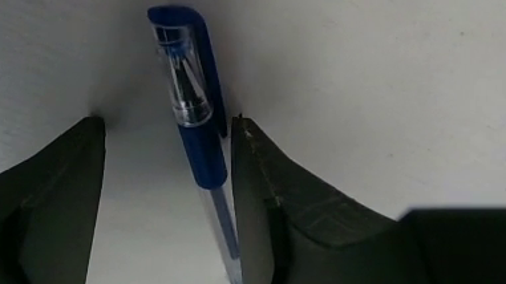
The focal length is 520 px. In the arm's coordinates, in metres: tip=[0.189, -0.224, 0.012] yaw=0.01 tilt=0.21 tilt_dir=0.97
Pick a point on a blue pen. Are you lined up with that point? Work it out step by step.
Blue pen: pixel (181, 31)
Spot straight below the gripper: (164, 123)
Error right in the image ≈ 0.004 m
Error up in the image ≈ 0.037 m
Image right, in the arm's axes = (cos(yaw), sin(yaw)) = (cos(0.01), sin(0.01)) = (1.000, 0.010)
Image up, in the arm's axes = (-sin(yaw), cos(yaw)) = (-0.010, 1.000)
Move = error right * image right + error up * image up = 0.004 * (1.000, 0.010) + 0.037 * (-0.010, 1.000) = (0.004, 0.037) m
Target = tip + move = (0.189, -0.224) + (0.004, 0.037) = (0.193, -0.187) m
Distance to move = sqrt(0.004^2 + 0.037^2) = 0.037 m
Lined up (within 0.02 m)? 0.037 >= 0.02, so no
